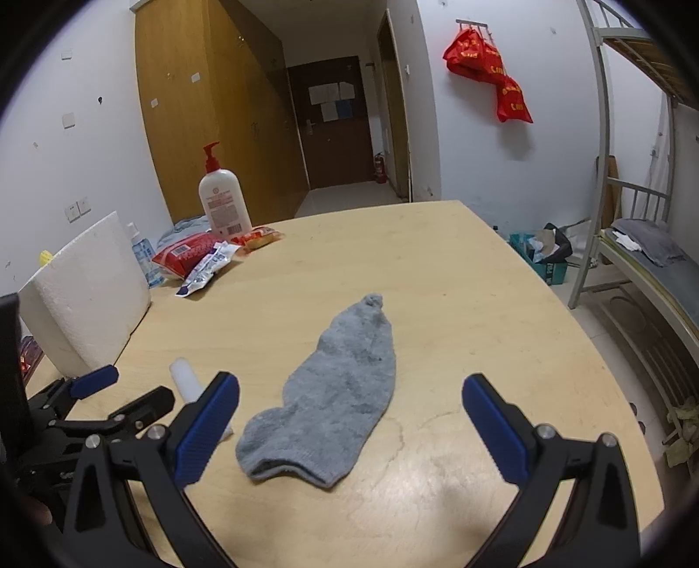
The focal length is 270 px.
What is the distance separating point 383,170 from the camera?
11.818 ft

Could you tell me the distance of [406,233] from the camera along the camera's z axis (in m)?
0.396

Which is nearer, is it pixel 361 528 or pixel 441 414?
pixel 361 528

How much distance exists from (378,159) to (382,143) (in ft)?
0.949

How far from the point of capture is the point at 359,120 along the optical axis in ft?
10.920

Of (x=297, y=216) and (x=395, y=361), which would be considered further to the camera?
(x=297, y=216)

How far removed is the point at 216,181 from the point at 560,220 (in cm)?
213.9

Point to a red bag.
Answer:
[489, 72]

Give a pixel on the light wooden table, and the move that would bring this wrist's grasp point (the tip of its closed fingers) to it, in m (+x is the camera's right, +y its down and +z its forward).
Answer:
(459, 279), offset (0.121, -0.056, 0.154)

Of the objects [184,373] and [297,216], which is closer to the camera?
[184,373]

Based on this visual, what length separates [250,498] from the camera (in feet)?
0.414

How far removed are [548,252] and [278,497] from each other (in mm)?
1781

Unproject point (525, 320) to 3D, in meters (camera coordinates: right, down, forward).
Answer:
(0.167, 0.022, 0.215)

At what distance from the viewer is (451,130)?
122.1 cm

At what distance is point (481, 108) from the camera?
1.114m

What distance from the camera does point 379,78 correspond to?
94.93 inches

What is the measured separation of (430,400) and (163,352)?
28.6 centimetres

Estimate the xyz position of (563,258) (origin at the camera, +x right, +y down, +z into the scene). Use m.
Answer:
(1.294, -0.238, 1.236)

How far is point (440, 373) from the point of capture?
0.191 meters
